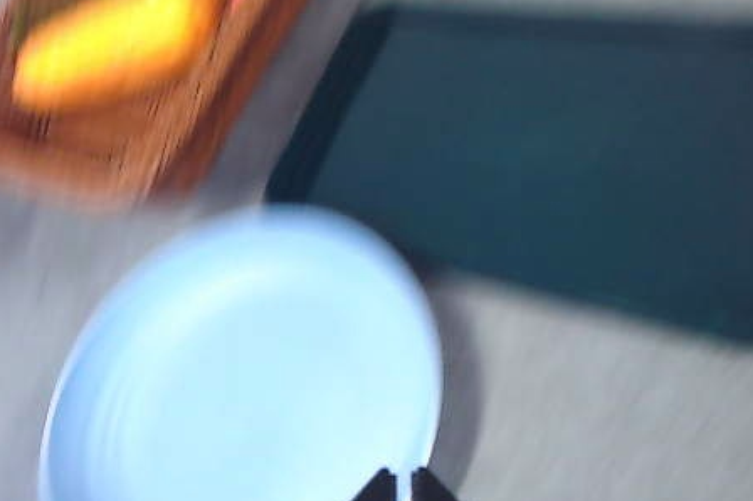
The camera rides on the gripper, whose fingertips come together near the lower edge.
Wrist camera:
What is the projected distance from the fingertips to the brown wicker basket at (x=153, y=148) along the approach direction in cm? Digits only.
27.2
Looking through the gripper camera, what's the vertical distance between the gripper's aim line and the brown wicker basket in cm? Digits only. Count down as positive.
-1.0
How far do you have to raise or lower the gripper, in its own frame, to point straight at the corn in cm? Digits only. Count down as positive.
-5.6
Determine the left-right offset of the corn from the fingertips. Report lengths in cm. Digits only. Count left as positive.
16.0
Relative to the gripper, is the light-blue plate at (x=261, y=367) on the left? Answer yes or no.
yes
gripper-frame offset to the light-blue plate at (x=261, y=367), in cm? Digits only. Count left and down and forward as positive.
[6.9, 9.0, 23.2]
